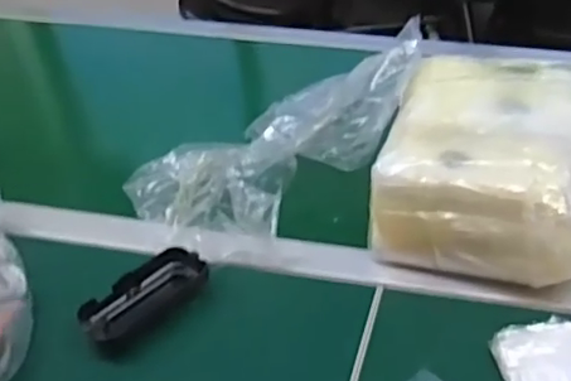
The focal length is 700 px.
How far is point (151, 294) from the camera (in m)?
0.603
